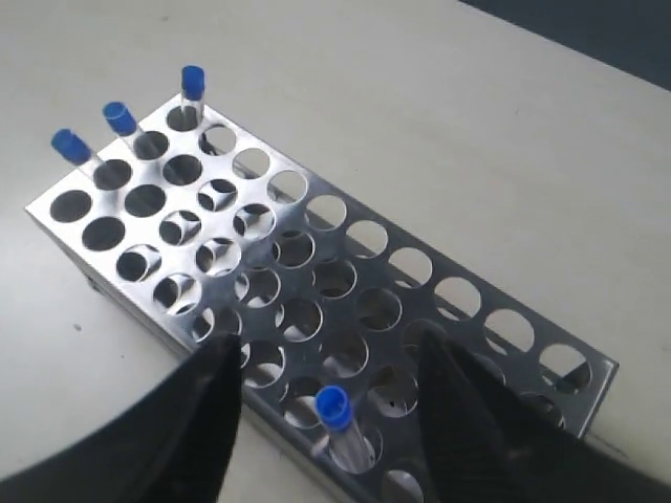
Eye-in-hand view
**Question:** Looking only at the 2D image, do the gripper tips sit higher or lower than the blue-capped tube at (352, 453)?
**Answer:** higher

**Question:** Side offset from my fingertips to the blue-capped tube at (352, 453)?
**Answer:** 0.8 cm to the right

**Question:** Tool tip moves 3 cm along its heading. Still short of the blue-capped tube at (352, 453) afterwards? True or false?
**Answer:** true

